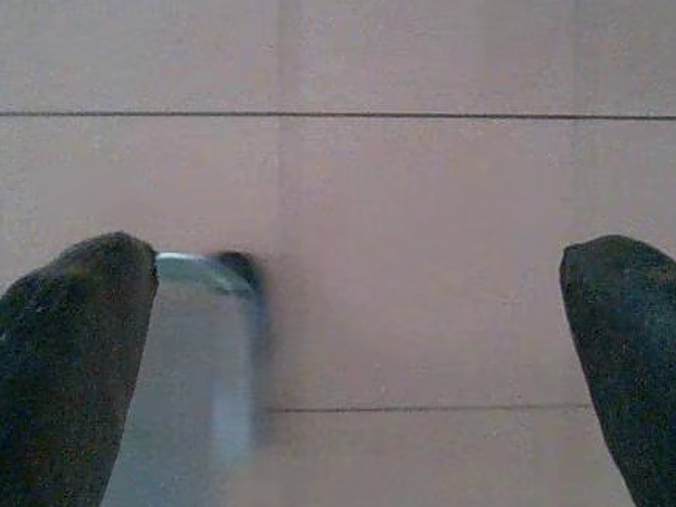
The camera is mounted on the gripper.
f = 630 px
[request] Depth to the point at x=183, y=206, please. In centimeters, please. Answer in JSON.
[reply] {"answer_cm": 63.0}
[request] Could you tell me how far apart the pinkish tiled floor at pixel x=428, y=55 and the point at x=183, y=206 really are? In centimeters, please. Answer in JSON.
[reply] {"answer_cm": 28.9}
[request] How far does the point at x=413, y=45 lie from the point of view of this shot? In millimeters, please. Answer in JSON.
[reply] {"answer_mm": 619}
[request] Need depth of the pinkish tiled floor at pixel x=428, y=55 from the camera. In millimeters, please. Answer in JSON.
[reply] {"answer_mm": 620}
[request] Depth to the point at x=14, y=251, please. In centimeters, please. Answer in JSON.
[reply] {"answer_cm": 62.9}
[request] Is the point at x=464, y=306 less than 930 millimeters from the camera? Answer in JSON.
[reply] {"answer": true}
